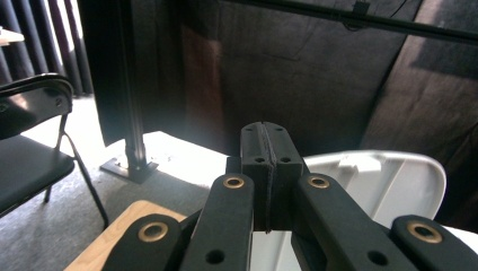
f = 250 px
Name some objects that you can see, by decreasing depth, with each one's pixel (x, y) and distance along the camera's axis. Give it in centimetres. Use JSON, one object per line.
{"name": "black curtain", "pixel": [53, 42], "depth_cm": 179.7}
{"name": "black metal pole", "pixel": [136, 168], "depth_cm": 146.8}
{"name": "black curtain", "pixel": [205, 70], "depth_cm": 123.5}
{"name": "black metal pole", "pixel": [353, 18], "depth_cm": 87.2}
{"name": "black folding chair", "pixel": [28, 168], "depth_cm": 80.3}

